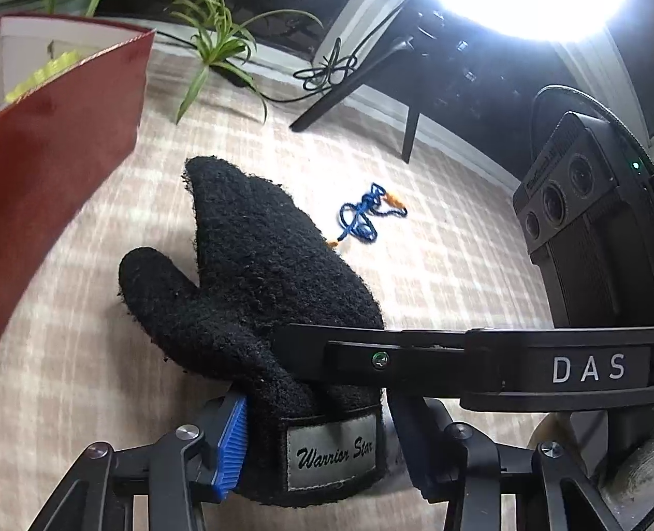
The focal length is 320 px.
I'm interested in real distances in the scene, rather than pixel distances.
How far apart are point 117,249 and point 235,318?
11.4 cm

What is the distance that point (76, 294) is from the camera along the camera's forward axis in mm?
138

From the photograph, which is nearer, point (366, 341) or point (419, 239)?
point (366, 341)

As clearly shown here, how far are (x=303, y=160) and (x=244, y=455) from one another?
26.3 centimetres

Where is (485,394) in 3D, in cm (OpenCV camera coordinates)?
(4.0, 3.1, 6.8)

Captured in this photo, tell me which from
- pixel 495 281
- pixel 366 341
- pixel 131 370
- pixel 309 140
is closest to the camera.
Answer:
pixel 366 341

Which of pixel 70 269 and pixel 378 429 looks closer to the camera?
pixel 378 429

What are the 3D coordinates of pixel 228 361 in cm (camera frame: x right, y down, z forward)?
(-3.2, 3.1, 9.7)

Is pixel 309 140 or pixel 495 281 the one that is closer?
pixel 309 140

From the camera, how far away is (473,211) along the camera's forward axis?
44.7 cm

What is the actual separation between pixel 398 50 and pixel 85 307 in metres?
0.346

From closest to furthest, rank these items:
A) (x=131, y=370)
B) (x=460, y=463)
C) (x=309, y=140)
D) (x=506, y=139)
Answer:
(x=460, y=463), (x=131, y=370), (x=309, y=140), (x=506, y=139)

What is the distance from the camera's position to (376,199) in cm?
31.2

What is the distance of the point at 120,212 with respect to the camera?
0.579 ft

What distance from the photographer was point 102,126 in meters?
0.140

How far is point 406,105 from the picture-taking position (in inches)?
18.54

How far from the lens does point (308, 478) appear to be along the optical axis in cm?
8.7

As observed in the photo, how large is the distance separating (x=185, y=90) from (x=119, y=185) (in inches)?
6.06

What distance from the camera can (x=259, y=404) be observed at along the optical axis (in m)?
0.093

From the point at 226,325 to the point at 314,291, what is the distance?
0.034m

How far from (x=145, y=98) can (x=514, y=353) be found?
0.336 metres

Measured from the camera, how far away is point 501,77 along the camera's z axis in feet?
1.393

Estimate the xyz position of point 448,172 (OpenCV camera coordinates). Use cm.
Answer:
(19.4, -15.3, 47.6)
